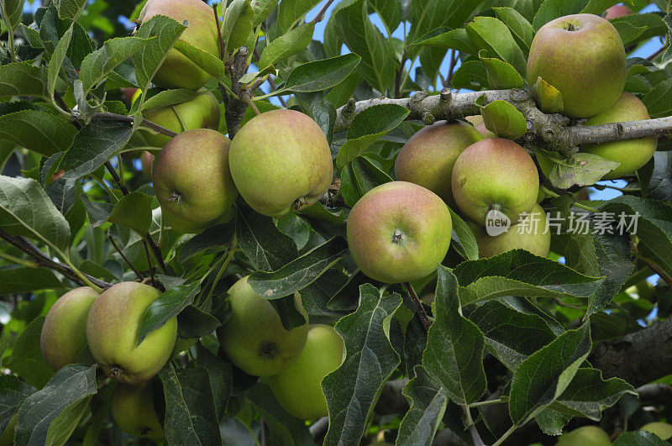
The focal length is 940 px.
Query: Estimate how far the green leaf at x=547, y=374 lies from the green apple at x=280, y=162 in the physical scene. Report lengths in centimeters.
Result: About 23.1 cm apart.
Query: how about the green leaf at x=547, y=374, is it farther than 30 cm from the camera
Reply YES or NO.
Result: YES
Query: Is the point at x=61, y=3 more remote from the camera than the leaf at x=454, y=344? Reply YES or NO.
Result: YES
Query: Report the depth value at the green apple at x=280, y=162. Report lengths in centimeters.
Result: About 66.5 cm from the camera.
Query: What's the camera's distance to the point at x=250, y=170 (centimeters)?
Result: 66.8 cm.
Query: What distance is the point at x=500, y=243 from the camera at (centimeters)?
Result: Roughly 73.7 cm.
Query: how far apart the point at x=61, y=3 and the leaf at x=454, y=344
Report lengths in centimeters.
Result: They're about 42.8 cm apart.
